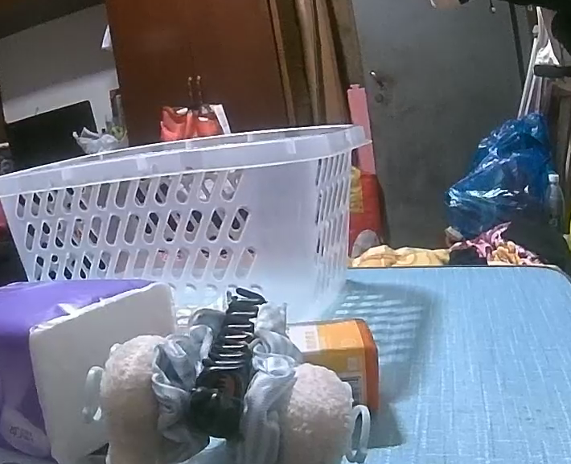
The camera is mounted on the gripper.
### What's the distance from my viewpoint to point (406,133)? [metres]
2.81 meters

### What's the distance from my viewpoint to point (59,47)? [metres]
3.30 meters

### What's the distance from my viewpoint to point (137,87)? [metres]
2.74 meters

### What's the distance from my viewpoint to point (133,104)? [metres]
2.77 meters

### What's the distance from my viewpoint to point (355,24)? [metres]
2.76 meters

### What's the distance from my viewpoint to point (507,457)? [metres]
0.24 meters

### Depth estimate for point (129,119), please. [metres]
2.79 meters

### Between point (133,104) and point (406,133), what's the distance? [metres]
1.29 meters

